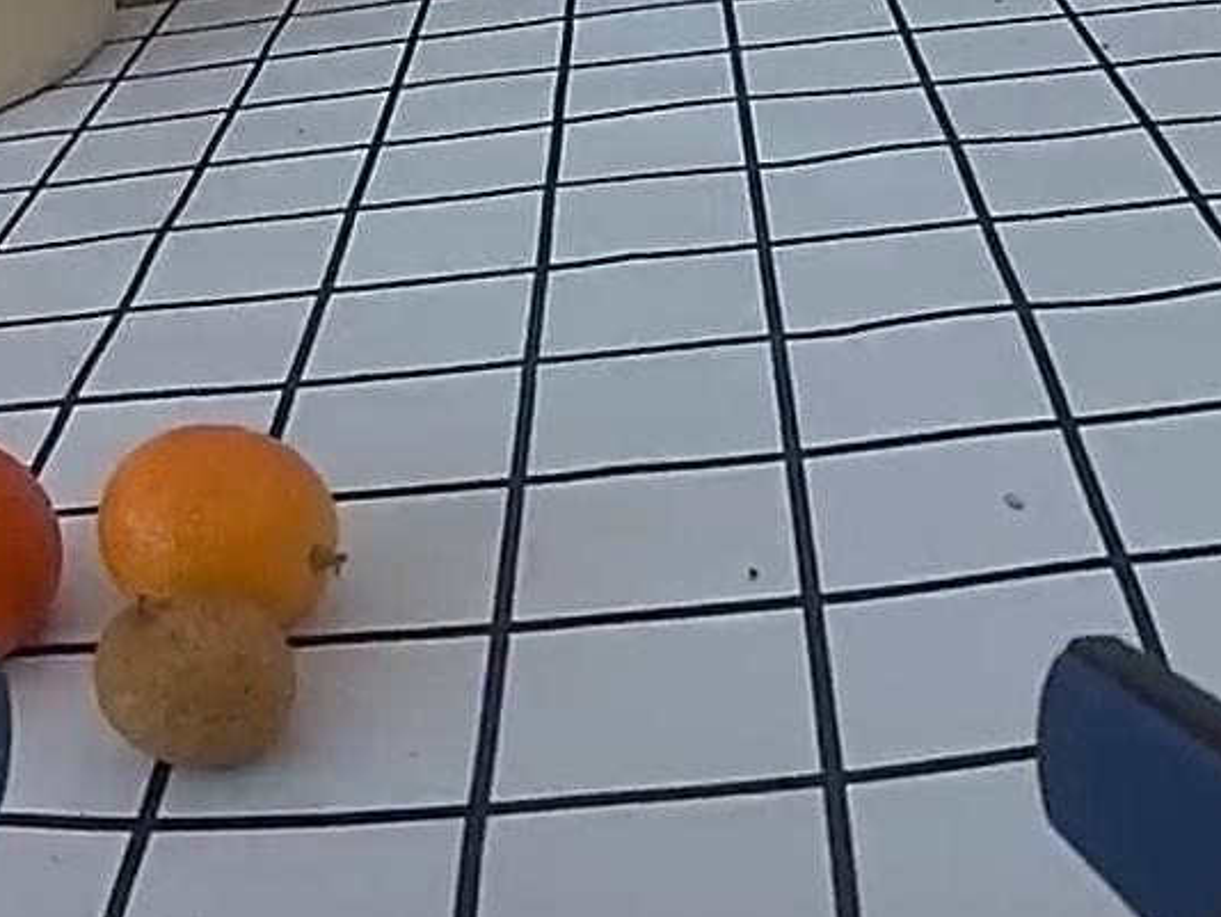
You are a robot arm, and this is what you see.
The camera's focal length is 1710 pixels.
Can you estimate how wide the small yellow-brown fruit at <186, 673> actually is? Use centimeters. Answer: about 2.8 cm
